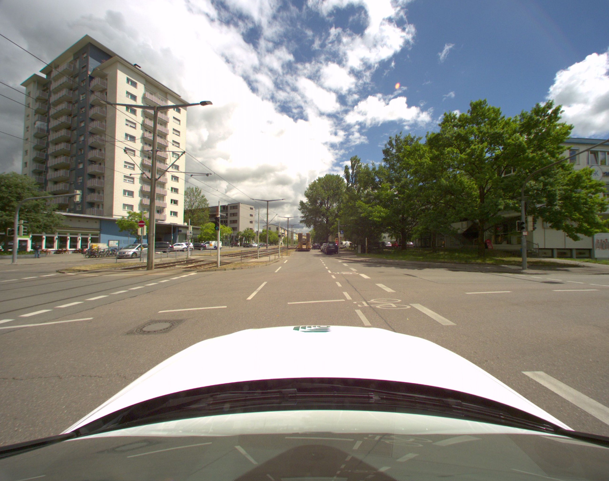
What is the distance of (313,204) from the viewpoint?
206ft

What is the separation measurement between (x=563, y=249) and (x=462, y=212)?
1593cm

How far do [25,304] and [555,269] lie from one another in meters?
22.5

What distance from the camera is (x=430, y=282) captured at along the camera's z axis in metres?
8.64

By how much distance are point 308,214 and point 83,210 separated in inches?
1894

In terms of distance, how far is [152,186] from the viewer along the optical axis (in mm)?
13259

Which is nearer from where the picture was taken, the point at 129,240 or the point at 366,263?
the point at 366,263

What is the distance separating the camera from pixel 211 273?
39.0ft

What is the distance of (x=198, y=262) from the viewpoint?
2010 centimetres

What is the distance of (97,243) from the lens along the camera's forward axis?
3793 cm

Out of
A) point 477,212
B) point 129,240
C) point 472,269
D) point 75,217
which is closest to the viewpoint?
point 472,269

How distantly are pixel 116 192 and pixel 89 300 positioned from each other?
48.7 meters

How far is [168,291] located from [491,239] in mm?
32574

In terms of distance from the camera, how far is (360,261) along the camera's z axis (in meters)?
19.2

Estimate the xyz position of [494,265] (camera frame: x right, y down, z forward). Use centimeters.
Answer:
(1223, 168, 1503)

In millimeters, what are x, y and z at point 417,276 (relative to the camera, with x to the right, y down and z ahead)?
(5012, 1705, 10534)

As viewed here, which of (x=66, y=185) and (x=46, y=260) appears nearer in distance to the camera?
(x=46, y=260)

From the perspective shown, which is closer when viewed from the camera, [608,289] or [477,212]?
[608,289]

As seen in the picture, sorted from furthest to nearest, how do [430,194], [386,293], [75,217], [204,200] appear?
[204,200], [75,217], [430,194], [386,293]

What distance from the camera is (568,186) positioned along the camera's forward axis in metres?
12.8

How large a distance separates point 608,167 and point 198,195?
85.3m

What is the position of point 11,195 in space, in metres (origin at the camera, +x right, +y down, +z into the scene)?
(-30.88, -4.52, 23.65)

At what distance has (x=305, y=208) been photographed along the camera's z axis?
65.0 metres
